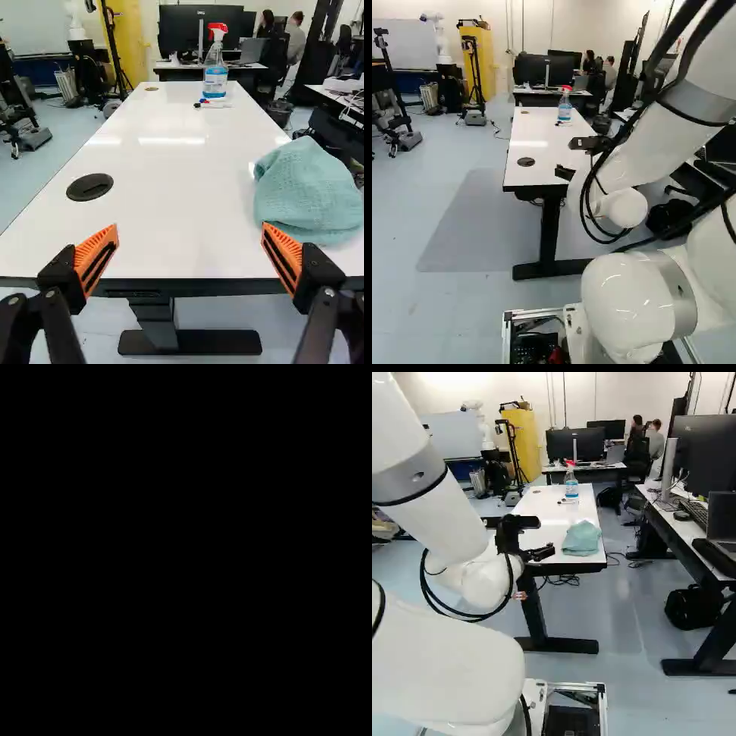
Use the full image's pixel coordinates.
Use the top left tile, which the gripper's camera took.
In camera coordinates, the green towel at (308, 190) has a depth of 263 mm.
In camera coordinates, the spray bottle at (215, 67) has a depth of 795 mm.
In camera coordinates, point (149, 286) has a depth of 232 mm.
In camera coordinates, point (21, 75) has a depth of 4097 mm.
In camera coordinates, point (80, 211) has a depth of 323 mm.
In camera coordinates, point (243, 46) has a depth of 2081 mm.
